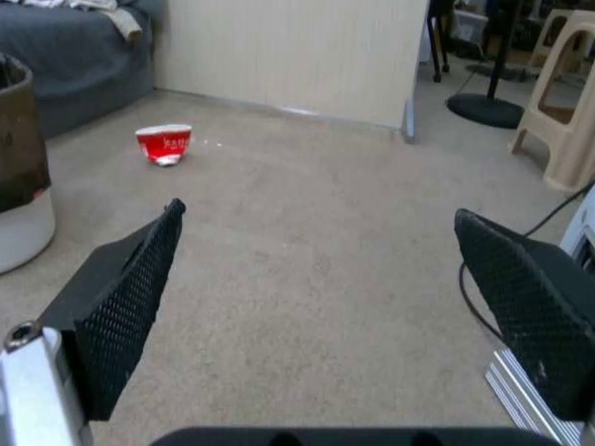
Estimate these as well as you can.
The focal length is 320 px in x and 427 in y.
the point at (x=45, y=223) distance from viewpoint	644 millimeters
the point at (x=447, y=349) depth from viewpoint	539 millimeters
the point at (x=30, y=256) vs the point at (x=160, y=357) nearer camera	the point at (x=160, y=357)
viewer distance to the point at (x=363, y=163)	1090 millimeters
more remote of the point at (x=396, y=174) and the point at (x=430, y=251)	the point at (x=396, y=174)
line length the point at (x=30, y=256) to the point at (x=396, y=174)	962 millimeters
